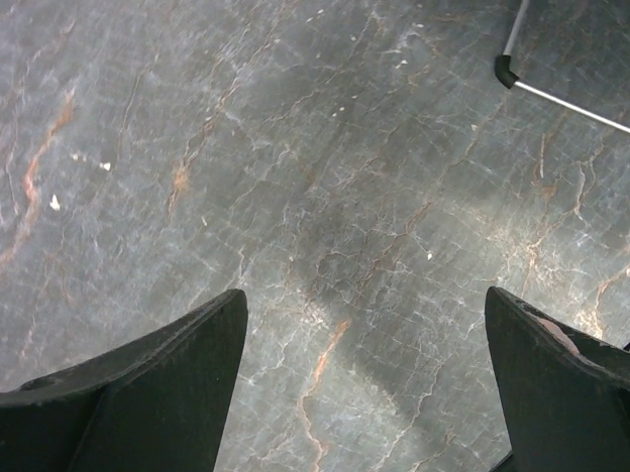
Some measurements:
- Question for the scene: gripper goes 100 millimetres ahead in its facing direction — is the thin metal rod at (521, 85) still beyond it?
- Yes.
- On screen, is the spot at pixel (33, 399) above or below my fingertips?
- Below.
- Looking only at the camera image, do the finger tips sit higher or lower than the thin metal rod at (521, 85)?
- Lower.
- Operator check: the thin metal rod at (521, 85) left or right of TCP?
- Right.
